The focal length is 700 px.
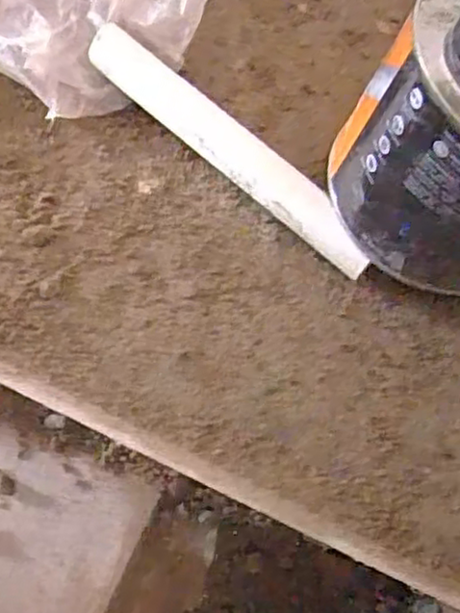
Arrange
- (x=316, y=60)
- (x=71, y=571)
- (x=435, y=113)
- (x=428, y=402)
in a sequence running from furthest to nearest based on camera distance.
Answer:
1. (x=71, y=571)
2. (x=316, y=60)
3. (x=428, y=402)
4. (x=435, y=113)

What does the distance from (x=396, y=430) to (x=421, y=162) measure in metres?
0.121

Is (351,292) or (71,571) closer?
(351,292)

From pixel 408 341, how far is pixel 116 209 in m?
0.145

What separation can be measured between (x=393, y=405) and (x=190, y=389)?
0.088 metres

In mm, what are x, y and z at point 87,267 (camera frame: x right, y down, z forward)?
(-65, -18, 319)

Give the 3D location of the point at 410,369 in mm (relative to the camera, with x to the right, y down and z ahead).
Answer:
(79, 27, 305)

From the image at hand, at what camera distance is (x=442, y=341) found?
308mm

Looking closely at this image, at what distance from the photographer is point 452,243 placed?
0.845 ft

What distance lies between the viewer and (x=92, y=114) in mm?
330

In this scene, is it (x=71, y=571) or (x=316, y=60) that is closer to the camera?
(x=316, y=60)

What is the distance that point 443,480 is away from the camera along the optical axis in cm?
29.6

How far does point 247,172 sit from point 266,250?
1.43 inches

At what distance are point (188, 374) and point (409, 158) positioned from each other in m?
0.132

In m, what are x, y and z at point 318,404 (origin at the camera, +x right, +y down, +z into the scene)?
(0.038, 0.042, 0.303)

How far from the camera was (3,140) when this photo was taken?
0.330 meters

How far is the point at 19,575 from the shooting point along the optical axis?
37.9 centimetres

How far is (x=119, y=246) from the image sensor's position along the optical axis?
320 millimetres

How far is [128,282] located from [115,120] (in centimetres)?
8.0

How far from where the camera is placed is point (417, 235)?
10.34 inches

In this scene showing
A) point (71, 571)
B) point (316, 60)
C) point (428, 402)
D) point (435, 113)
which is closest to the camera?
point (435, 113)

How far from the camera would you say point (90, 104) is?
327mm

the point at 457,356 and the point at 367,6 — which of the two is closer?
the point at 457,356
